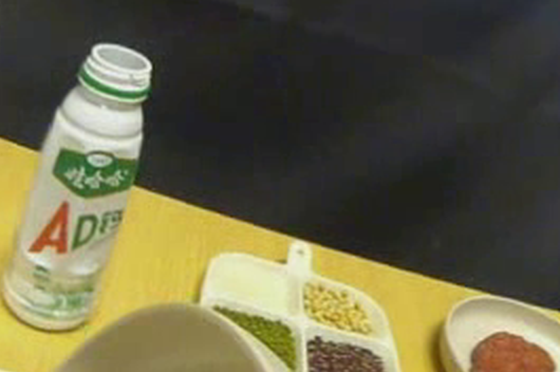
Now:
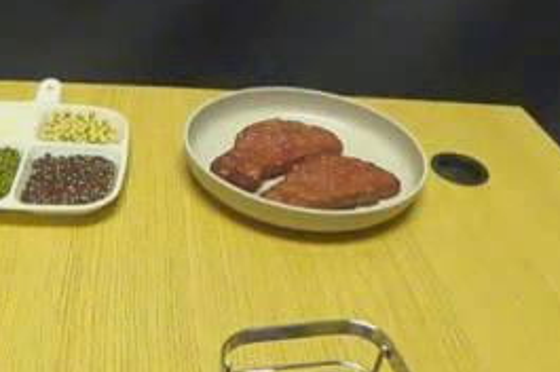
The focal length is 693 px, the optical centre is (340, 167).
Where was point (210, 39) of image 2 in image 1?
[396, 208]
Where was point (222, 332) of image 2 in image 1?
out of view
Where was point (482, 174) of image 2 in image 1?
out of view
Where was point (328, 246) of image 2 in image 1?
out of view
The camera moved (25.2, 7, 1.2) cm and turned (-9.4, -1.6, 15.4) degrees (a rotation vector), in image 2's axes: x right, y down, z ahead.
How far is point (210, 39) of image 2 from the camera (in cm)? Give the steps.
Same point in image 1: (396, 208)
Lens distortion: too large to triangulate
Depth ~ 83.4 cm
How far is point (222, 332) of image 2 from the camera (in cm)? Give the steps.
Same point in image 1: out of view, so can't triangulate
Depth ~ 39.9 cm
